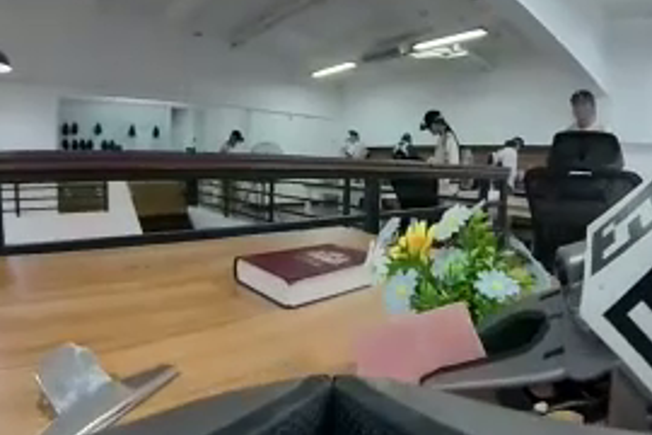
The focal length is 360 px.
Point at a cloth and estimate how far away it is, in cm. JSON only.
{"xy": [411, 341], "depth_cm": 23.4}
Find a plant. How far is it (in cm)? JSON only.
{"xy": [447, 264], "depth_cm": 30.4}
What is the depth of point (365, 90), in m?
6.055
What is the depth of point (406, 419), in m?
0.077
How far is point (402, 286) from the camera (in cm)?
27.8
